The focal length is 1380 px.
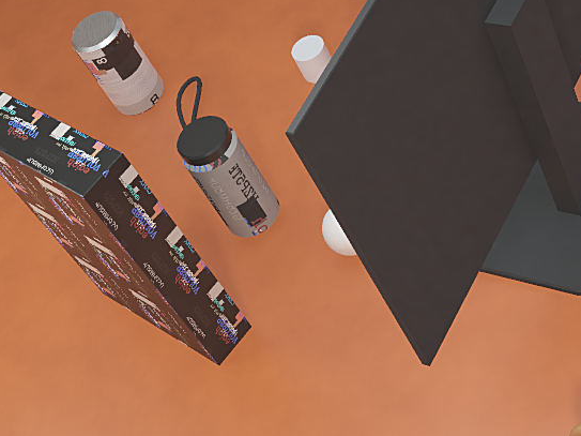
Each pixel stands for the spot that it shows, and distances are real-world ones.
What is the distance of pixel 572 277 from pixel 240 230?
14.80 inches

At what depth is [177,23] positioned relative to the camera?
1776 mm

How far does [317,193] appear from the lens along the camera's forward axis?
150.6cm

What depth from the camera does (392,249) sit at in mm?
1114

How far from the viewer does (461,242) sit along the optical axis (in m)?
1.21

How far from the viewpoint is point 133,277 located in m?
1.35

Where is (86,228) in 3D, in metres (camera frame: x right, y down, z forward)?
(-0.192, 0.010, 1.307)

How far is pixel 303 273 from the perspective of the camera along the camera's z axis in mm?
1446

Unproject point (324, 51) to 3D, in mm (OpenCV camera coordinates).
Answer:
(39, -191, 1590)

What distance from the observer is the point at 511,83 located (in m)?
1.21

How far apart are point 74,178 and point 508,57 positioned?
0.39 m

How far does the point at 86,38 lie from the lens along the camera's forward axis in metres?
1.62

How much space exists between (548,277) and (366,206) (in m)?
0.31

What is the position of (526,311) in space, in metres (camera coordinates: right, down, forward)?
(0.226, 0.089, 1.312)

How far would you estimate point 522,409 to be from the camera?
4.101ft
